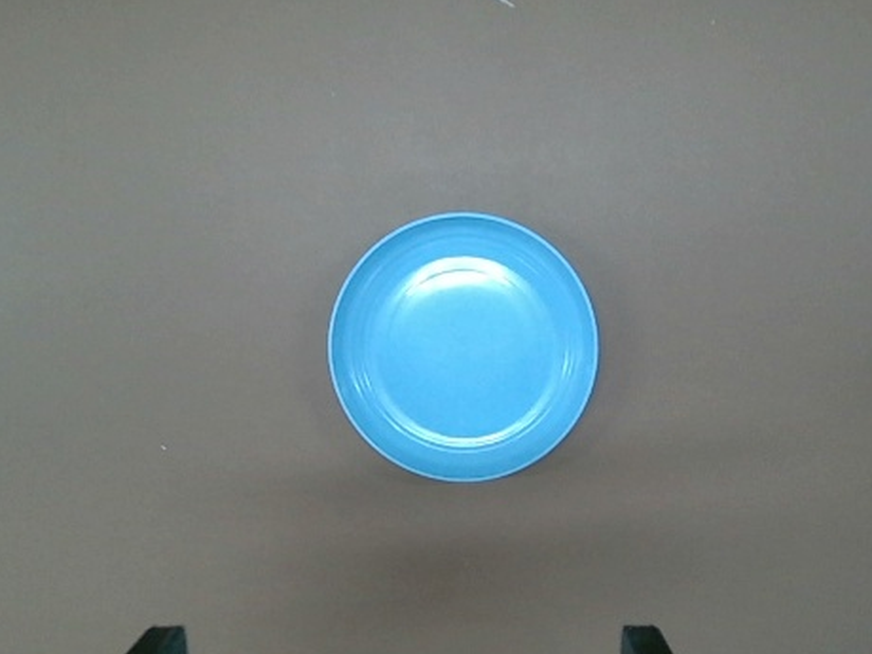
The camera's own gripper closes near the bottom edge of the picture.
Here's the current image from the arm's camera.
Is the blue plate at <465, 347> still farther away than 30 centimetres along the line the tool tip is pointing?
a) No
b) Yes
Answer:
b
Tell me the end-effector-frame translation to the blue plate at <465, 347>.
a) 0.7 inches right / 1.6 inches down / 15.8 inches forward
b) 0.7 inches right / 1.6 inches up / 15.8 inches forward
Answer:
b
